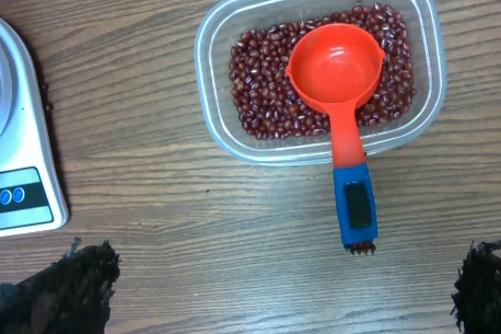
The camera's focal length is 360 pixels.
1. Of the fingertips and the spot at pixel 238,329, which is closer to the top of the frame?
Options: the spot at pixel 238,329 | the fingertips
the fingertips
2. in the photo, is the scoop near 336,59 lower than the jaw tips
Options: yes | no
no
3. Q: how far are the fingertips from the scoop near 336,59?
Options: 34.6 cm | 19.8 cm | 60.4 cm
19.8 cm
